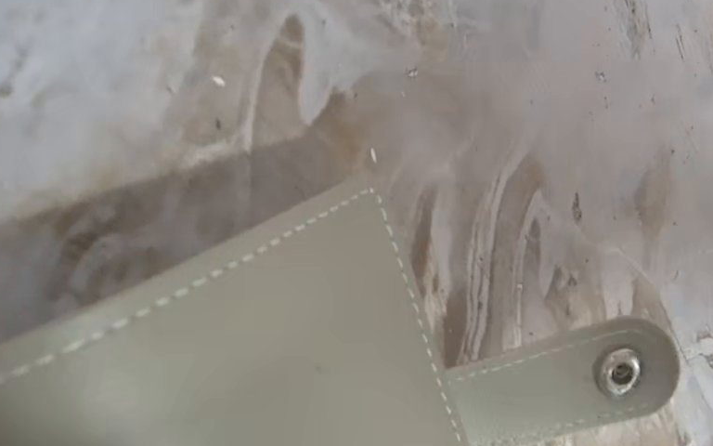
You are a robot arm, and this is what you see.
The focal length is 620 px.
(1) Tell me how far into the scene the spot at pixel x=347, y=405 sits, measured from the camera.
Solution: roughly 10.0 cm
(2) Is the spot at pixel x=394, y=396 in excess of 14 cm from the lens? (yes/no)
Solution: no
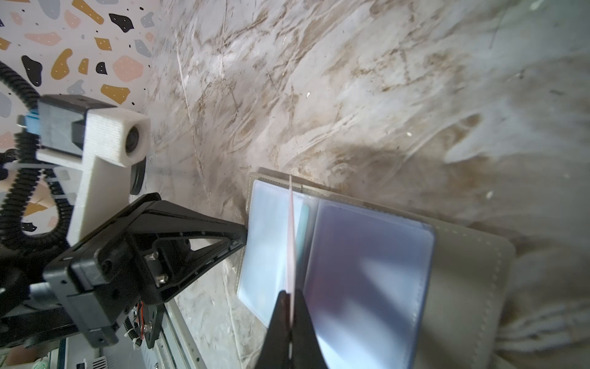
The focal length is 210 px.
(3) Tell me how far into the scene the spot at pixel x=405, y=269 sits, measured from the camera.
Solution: roughly 9.5 cm
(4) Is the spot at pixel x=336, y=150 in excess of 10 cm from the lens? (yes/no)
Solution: yes
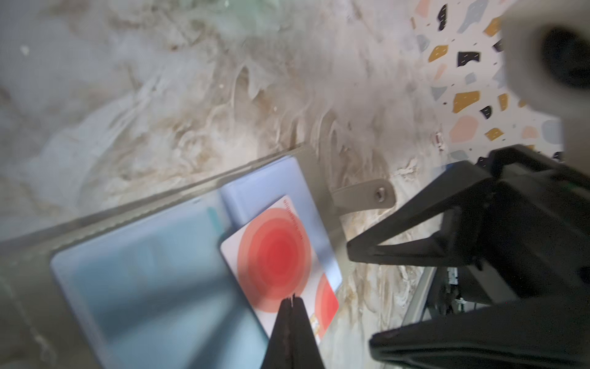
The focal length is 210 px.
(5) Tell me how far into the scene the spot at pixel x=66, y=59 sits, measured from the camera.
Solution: roughly 8.4 cm
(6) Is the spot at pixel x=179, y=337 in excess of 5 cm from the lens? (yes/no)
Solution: yes
